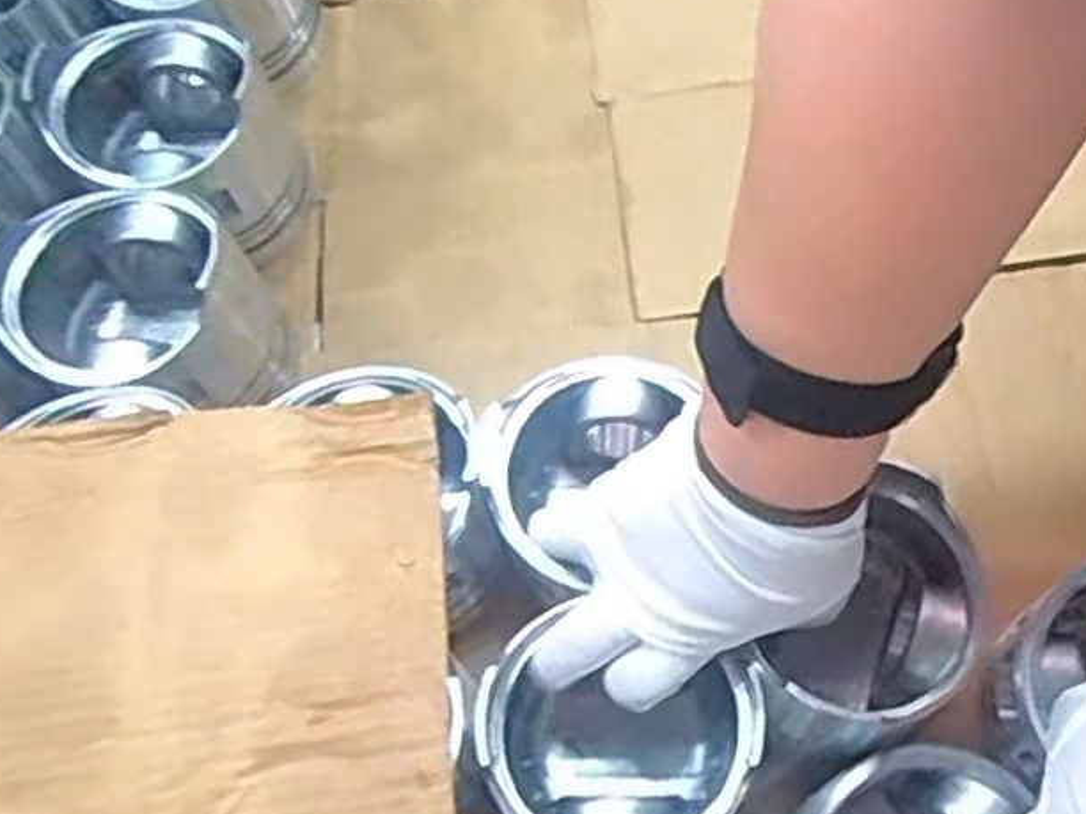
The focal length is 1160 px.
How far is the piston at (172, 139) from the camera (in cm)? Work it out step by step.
Edge pixels: (37, 62), (311, 180)
Physical span ≈ 15.5 cm
Span in the image = √((311 − 37)² + (180 − 62)²) = 298 px
Depth = focal length × physical span / span in the image = 1160 × 15.5 / 298 = 60.3 cm
